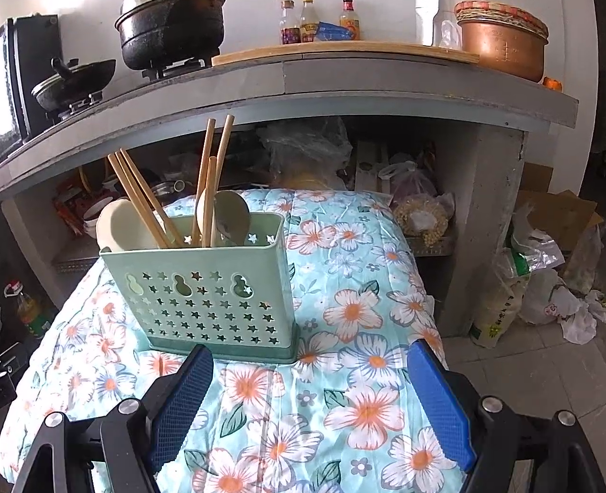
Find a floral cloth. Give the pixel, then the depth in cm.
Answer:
(350, 337), 30.1 cm

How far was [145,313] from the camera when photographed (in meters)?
0.282

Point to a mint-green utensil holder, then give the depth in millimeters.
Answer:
[212, 290], 248 millimeters

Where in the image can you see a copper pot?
(502,46)

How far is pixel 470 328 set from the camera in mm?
819

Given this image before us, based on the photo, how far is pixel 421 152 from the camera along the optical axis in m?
0.856

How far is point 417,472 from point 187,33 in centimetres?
84.0

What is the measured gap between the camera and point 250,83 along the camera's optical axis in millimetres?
428

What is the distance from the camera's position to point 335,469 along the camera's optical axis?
0.191 meters

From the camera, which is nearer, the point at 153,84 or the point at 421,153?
the point at 153,84

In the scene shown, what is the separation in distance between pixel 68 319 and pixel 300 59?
549 millimetres

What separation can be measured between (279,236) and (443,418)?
0.611 feet

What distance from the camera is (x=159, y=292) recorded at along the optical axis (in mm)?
260

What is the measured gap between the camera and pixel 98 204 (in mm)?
852

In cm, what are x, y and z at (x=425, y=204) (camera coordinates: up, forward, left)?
(10.5, 66.3, -29.6)

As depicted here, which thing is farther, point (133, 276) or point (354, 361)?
point (354, 361)

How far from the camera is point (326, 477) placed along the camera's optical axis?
0.185 meters

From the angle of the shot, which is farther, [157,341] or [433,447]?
[157,341]

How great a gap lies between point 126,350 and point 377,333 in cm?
31.0

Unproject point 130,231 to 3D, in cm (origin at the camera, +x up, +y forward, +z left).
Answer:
(2.1, 28.4, 19.0)
